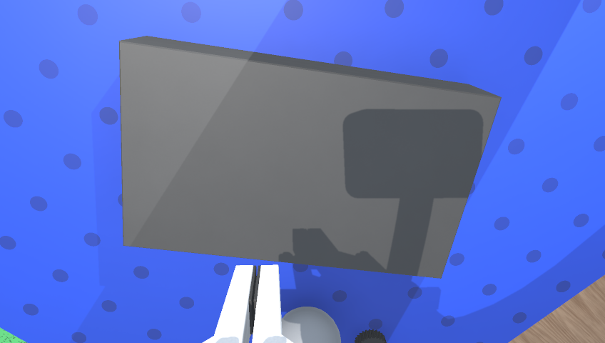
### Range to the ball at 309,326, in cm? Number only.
31.2

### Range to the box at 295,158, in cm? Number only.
24.9

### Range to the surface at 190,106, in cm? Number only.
23.4

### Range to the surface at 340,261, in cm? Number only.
27.9

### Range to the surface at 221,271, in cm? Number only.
33.6

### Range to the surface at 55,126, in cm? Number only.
28.5

